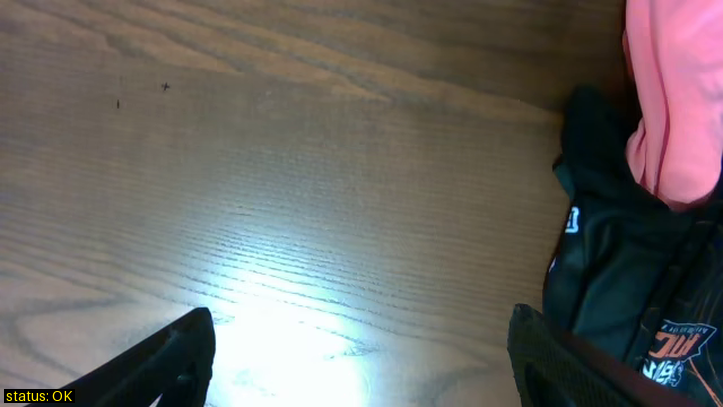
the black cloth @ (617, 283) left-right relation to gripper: right
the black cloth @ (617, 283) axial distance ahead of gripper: 4 inches
